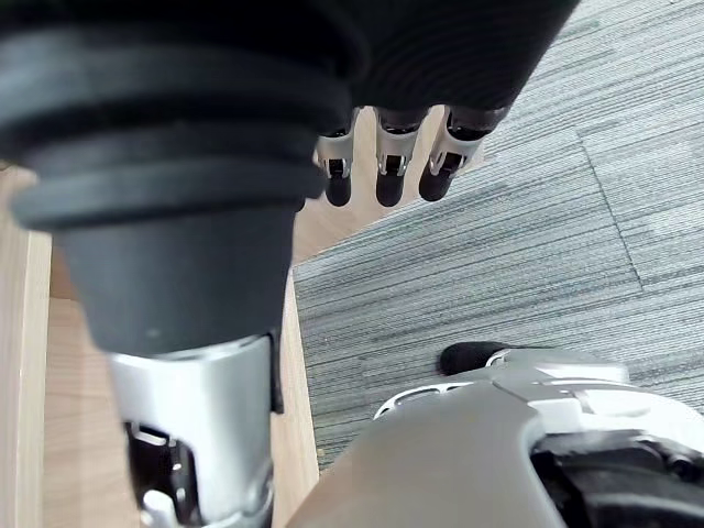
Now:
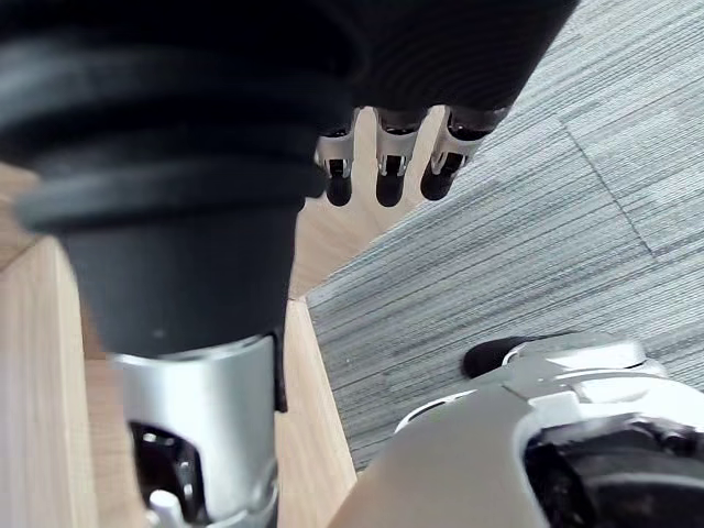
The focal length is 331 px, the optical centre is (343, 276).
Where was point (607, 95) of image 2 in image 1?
[628, 116]
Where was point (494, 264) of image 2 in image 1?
[486, 267]
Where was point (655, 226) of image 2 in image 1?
[648, 255]
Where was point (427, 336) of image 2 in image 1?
[409, 327]
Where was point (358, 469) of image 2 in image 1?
[319, 445]
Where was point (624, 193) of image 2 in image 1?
[625, 217]
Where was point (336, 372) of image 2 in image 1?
[312, 349]
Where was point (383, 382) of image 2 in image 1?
[357, 366]
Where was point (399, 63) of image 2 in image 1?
on the gripper
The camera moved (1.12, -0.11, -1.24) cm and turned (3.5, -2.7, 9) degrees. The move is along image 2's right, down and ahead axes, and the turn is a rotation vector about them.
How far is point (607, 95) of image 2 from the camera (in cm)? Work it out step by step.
Same point in image 1: (628, 116)
Lens distortion: small
With the camera's turn undone = (628, 116) rotated by (-3.5, 2.7, -9) degrees = (619, 91)
Shift in x = 619 - 607 = 12 px
Pixels from centre = 619 - 343 = 276 px
Depth = (focal length · move right - pixels from centre · move ahead) / shift = (331 · 1.12 - 276 · (-1.24)) / 12 = (370.72 - (-342.24)) / 12 = 712.96 / 12 = 59.4 cm
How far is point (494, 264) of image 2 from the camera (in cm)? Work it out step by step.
Same point in image 1: (486, 267)
Lens distortion: small
With the camera's turn undone = (486, 267) rotated by (-3.5, 2.7, -9) degrees = (503, 263)
Shift in x = 503 - 494 = 9 px, too small to triangulate
Estimated depth ≈ 60.7 cm
